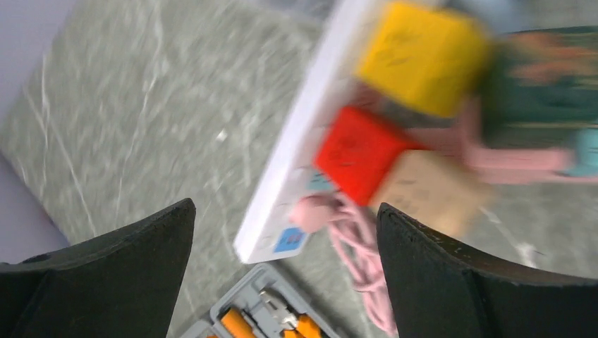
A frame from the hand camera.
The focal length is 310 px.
Q: In which horizontal direction in the image must the white power strip be moved to line up with the gripper? Format: JSON
A: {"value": "right"}
Q: In the photo, is the grey tool tray seen at 264,277 right or left of the beige cube seen at 430,186? Format: JSON
A: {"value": "left"}
Q: In comparison to the beige cube seen at 430,186, how is the white power strip placed relative to the camera: farther or closer? Format: JSON
A: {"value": "farther"}
Q: Say whether the white power strip appears up or down from the beige cube seen at 430,186 in the image. Format: JSON
A: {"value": "down"}
Q: Seen from the camera, does the grey tool tray seen at 264,277 appear closer or farther than the beige cube seen at 430,186? Format: JSON
A: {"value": "farther"}
Q: Compared to the grey tool tray seen at 264,277, is the beige cube seen at 430,186 down or up on screen? Format: JSON
A: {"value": "up"}
